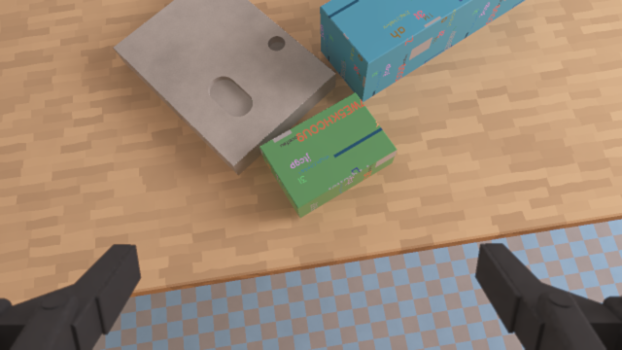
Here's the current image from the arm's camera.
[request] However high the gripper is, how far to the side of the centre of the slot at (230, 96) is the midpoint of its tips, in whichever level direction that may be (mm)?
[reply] 213 millimetres.
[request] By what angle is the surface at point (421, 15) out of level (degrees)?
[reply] 0°.
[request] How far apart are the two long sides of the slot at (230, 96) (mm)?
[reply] 27 millimetres.
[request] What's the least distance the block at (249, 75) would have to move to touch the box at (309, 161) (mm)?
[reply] 7 millimetres.
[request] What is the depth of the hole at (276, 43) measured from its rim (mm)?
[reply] 10 millimetres.
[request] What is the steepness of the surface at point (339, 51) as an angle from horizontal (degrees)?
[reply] 90°.
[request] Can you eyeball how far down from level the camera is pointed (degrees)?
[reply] 71°.
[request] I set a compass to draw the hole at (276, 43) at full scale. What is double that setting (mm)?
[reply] 17 millimetres.
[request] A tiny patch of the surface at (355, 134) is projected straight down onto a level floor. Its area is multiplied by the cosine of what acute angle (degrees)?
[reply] 0°.
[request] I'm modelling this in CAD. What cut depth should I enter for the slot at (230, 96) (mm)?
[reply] 6 millimetres.
